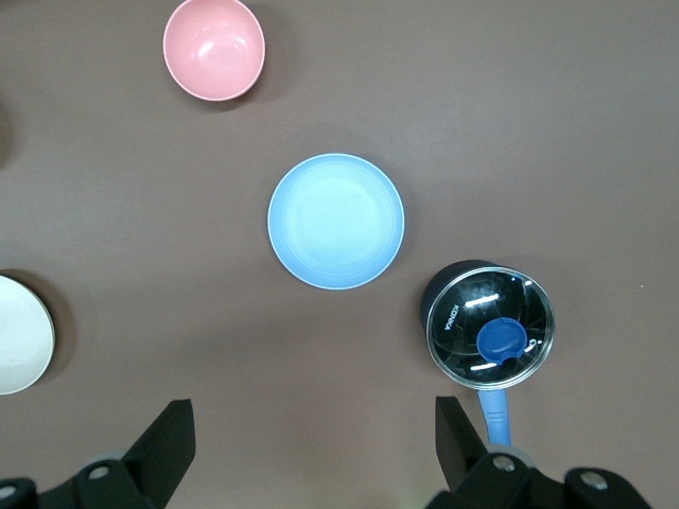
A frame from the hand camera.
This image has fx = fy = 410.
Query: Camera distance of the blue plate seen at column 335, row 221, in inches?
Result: around 24.4 inches
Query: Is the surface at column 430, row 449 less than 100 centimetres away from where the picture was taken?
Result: yes
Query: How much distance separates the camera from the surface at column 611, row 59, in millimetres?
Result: around 574 millimetres
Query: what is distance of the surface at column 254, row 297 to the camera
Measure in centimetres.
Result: around 64.6 centimetres
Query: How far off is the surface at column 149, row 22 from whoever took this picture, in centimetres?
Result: around 59.0 centimetres
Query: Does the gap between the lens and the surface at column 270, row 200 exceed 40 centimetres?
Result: yes
